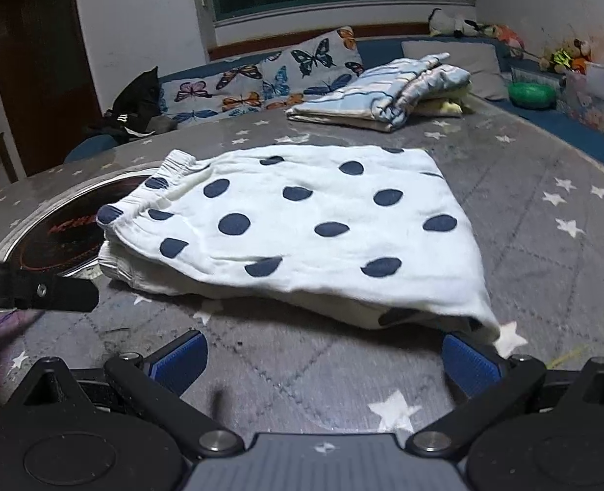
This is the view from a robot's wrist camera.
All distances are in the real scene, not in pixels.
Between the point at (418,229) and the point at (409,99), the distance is 305 mm.
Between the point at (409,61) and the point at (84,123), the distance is 2479 mm.
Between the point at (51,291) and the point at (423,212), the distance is 213 mm.
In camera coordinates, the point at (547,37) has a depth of 1590 mm.
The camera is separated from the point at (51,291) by 147 mm.
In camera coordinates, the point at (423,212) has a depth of 215 mm.
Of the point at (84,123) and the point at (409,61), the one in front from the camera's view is the point at (409,61).
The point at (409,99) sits 434 mm from the camera.
